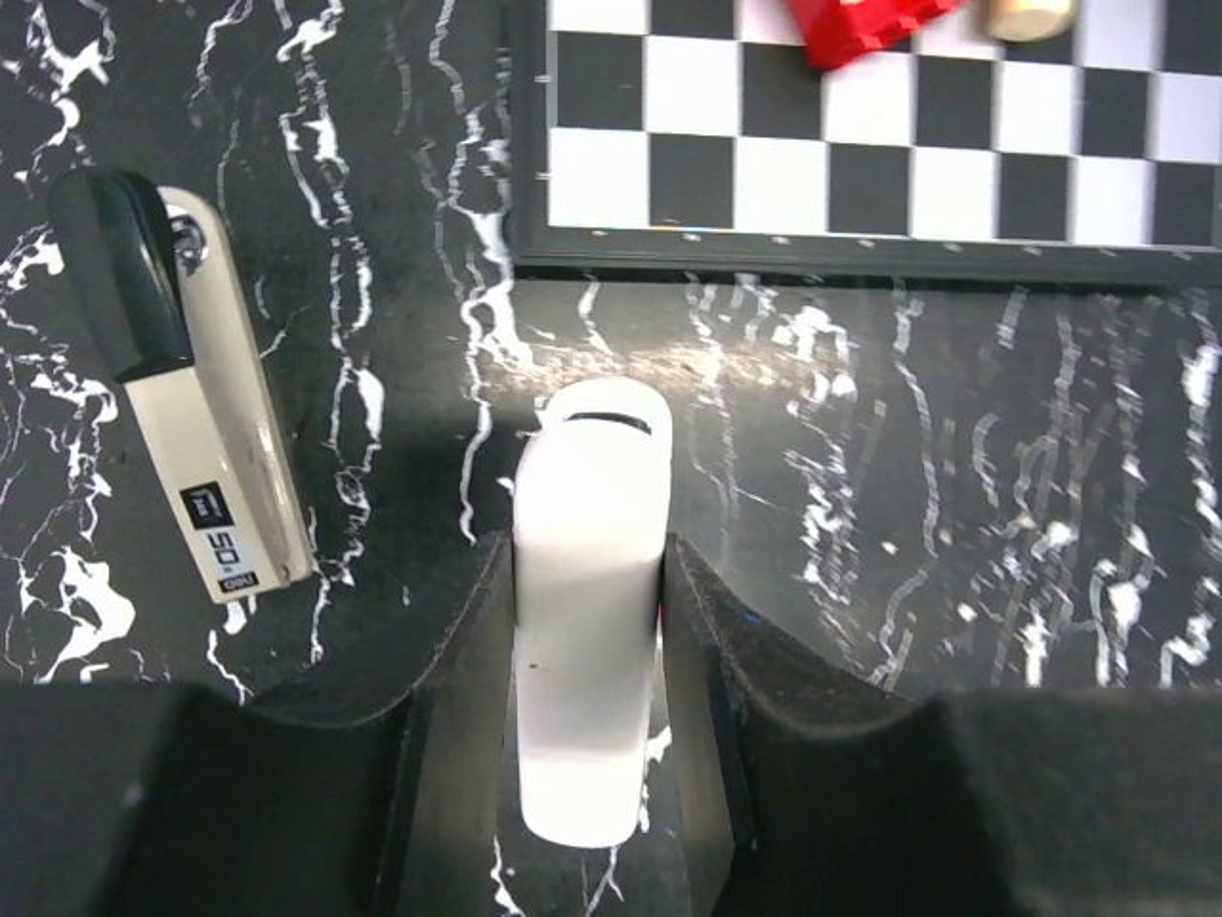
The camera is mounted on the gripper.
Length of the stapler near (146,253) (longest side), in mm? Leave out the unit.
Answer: 140
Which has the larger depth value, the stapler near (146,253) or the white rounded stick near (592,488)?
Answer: stapler
